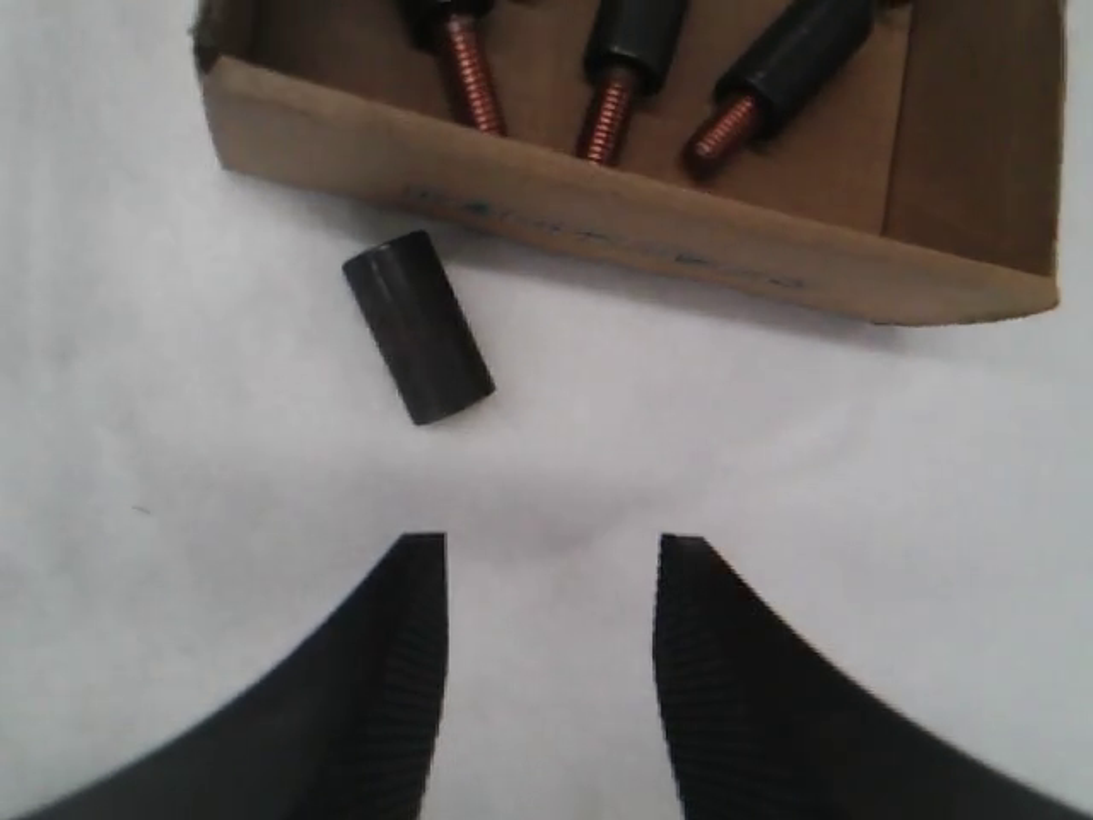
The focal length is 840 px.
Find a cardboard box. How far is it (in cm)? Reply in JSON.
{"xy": [615, 212], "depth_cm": 14.2}
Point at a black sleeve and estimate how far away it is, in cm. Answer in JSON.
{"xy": [419, 330], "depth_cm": 16.0}
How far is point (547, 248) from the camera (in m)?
0.180
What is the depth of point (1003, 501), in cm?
22.0
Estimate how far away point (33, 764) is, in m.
0.153
